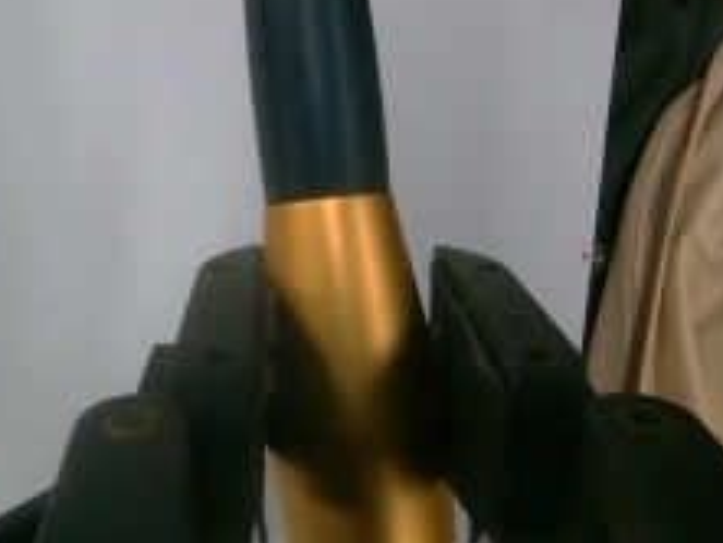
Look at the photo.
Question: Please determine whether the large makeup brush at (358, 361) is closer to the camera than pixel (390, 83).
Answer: yep

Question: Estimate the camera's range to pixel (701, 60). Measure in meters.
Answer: 0.336 meters or so.

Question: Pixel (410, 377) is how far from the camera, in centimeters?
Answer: Around 7.8 centimeters.

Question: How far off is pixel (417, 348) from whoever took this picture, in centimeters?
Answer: Looks like 7.9 centimeters.

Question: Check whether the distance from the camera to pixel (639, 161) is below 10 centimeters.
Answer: nope

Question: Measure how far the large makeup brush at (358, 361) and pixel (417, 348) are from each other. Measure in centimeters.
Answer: The distance is about 0.7 centimeters.

